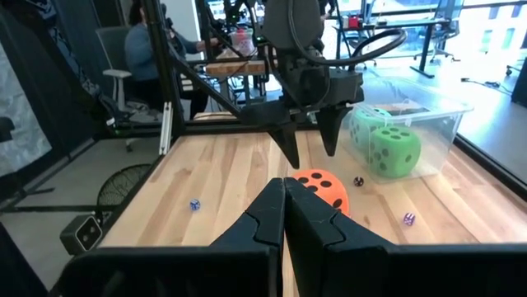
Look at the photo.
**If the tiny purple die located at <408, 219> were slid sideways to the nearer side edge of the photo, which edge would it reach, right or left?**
right

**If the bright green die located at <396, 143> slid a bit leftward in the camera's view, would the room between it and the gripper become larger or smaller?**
smaller

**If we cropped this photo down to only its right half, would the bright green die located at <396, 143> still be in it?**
yes

